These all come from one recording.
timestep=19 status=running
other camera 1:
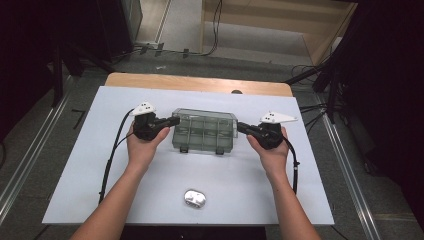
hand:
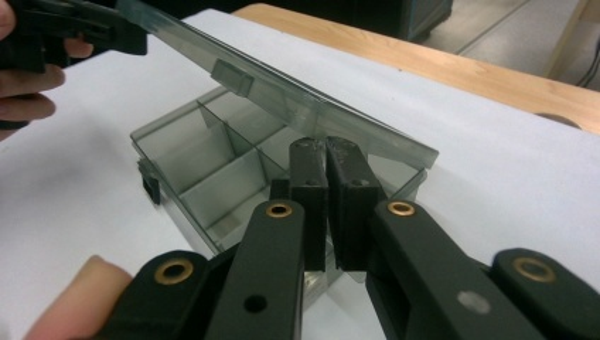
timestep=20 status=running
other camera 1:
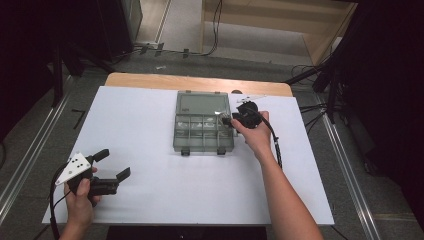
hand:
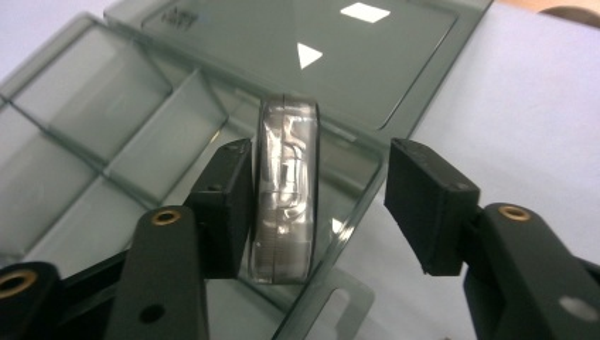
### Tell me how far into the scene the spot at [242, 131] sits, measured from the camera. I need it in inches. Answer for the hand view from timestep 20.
I'd say 7.0 inches.

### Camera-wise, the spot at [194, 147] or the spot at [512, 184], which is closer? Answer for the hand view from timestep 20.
The spot at [512, 184], it seems.

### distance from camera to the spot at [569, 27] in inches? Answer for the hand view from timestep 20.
Its depth is about 6.9 inches.

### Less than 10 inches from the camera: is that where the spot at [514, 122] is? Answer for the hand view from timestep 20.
Yes

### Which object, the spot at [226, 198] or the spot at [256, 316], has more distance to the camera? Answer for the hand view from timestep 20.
It would be the spot at [256, 316].

